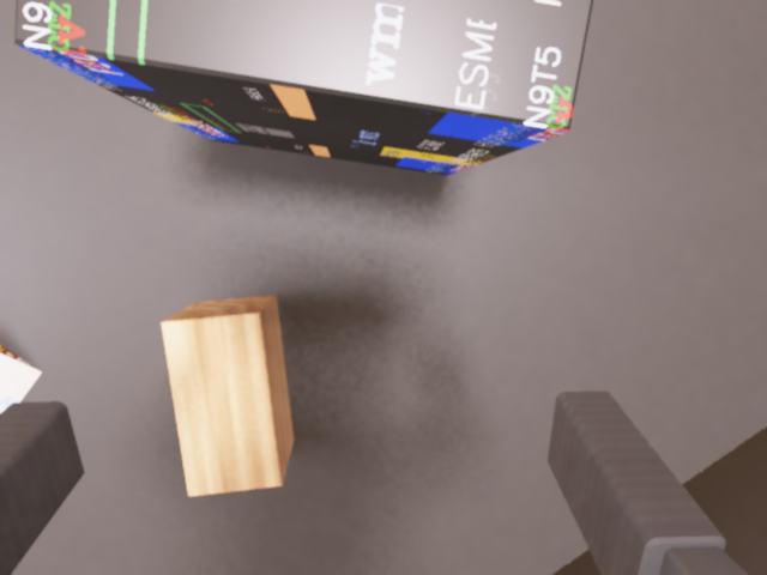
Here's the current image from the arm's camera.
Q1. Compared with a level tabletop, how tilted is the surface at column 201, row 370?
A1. 0°

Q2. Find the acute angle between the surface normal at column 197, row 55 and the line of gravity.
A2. 0°

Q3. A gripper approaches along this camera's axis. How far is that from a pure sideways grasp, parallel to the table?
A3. 81°

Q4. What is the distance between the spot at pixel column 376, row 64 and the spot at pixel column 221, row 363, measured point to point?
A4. 13.2 cm

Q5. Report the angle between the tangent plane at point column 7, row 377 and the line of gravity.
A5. 73°

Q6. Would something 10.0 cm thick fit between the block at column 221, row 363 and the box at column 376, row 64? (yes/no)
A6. no

